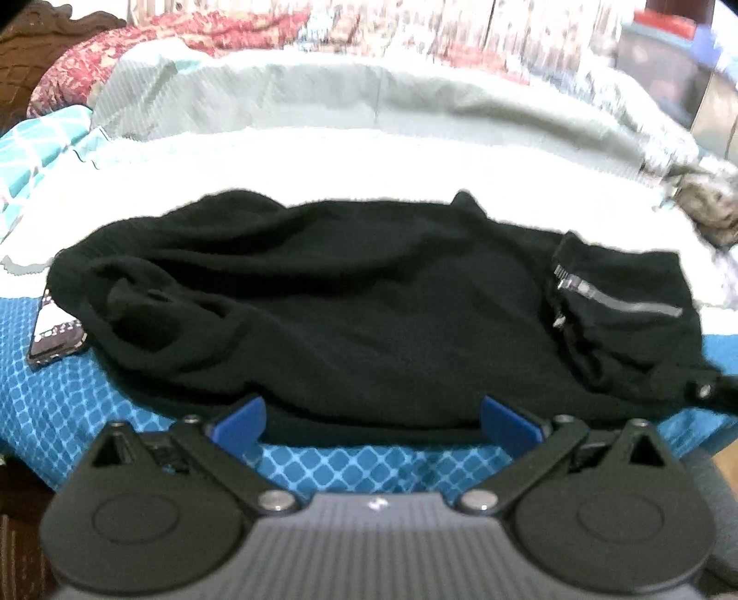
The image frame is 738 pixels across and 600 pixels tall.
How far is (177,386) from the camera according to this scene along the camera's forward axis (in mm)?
153

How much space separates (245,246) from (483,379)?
0.192 meters

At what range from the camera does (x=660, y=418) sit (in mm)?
208

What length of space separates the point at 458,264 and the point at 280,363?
0.167 meters

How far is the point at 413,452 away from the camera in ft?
0.612

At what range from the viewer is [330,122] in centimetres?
54.3

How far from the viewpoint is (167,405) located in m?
0.162

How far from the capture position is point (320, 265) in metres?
0.238

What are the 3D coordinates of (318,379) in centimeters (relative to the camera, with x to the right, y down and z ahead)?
(-3.2, 3.3, 18.1)

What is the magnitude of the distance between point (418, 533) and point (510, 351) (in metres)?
0.204

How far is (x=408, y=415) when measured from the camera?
188 millimetres

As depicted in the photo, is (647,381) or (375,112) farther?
(375,112)

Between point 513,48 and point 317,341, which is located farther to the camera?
point 513,48

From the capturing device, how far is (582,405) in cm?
20.8

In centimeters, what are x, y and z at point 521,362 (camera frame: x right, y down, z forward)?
(10.3, 3.2, 23.0)

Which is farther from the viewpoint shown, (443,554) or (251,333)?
(251,333)

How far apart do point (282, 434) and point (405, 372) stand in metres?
0.081

